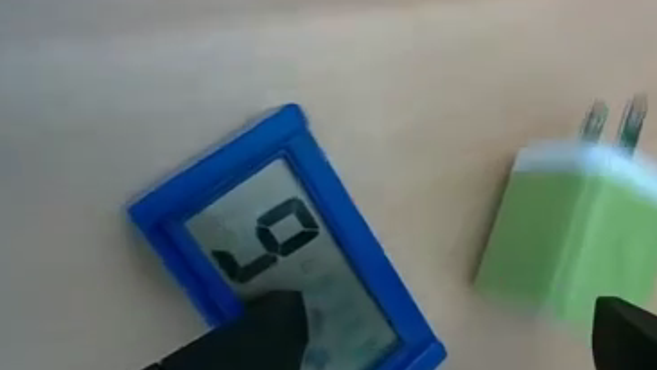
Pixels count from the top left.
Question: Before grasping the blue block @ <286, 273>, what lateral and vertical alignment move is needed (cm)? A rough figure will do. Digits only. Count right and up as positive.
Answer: -3, 1

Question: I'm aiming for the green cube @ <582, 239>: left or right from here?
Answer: right

